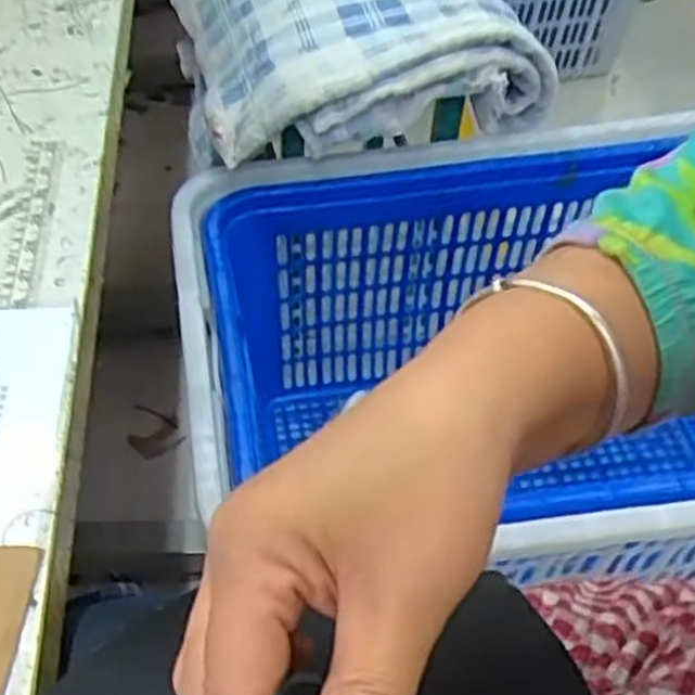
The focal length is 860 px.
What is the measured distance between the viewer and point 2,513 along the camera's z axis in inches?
15.50

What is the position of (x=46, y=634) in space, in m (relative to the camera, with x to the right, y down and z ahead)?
(-0.134, 0.128, 0.367)

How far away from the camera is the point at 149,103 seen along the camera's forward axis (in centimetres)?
185.8

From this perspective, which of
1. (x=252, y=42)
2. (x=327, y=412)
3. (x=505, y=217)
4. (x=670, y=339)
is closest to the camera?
(x=670, y=339)

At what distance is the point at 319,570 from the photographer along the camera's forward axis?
224 millimetres

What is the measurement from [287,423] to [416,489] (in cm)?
110.3

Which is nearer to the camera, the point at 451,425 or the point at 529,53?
the point at 451,425

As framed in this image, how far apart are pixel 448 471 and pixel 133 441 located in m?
1.130

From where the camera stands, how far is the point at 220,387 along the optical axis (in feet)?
2.953

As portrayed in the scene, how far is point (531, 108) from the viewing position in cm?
119.5

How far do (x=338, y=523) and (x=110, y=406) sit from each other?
45.36 inches

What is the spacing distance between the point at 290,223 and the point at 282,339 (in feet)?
0.702

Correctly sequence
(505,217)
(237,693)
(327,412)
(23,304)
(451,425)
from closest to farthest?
(237,693), (451,425), (23,304), (505,217), (327,412)

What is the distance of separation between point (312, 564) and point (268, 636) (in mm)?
21

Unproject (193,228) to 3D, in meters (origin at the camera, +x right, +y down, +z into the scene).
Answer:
(-0.195, -0.150, 1.070)

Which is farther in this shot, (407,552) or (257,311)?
(257,311)

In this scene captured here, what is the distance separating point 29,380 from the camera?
44.6cm

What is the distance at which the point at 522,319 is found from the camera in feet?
0.907

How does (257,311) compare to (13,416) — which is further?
(257,311)

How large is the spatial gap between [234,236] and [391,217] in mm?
212

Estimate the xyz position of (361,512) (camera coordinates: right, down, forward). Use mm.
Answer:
(3, 43, 226)

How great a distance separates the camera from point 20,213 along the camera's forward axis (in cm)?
53.5

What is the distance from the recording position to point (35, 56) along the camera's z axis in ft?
2.131
